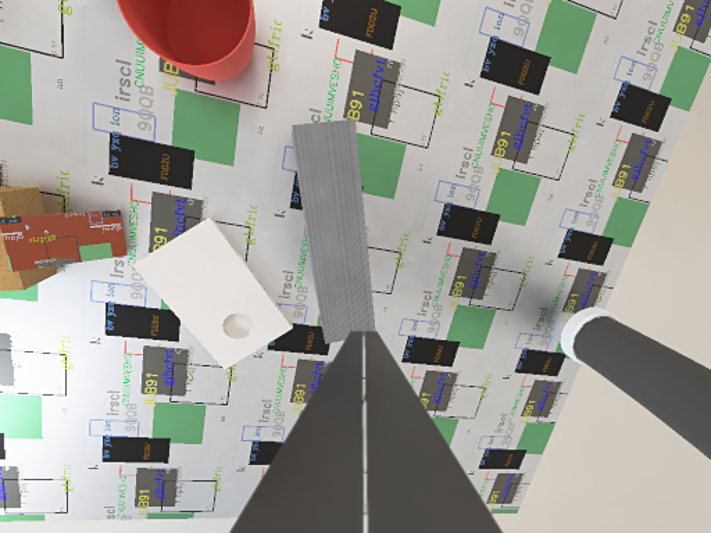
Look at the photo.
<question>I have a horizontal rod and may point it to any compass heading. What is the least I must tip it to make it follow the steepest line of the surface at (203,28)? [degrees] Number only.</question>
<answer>0</answer>
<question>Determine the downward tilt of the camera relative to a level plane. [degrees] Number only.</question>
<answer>70</answer>
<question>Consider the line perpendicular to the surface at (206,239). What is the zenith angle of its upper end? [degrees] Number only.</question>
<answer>0</answer>
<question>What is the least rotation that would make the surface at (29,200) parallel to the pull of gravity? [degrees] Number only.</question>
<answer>0</answer>
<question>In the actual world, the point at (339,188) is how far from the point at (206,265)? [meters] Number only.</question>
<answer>0.215</answer>
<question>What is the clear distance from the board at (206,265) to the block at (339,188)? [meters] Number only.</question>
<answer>0.051</answer>
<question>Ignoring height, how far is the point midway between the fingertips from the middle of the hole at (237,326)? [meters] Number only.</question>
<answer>0.159</answer>
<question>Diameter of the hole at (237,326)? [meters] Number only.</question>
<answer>0.036</answer>
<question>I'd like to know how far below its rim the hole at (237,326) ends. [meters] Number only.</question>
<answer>0.009</answer>
